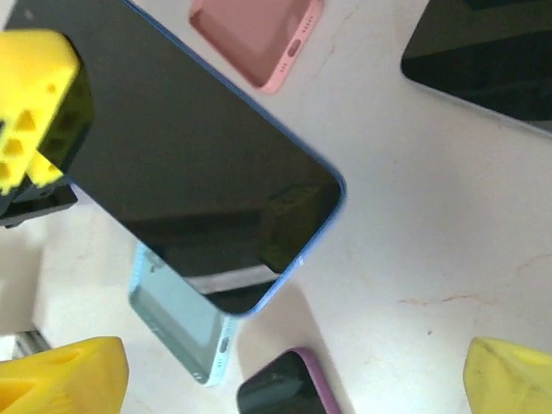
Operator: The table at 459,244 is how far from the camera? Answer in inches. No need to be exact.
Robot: 7
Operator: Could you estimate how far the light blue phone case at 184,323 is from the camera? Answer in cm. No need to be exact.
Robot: 32
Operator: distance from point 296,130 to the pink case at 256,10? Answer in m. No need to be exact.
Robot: 0.11
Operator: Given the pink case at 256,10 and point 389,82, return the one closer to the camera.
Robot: point 389,82
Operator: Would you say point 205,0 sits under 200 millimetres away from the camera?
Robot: No.
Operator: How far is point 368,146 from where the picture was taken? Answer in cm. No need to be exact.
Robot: 21
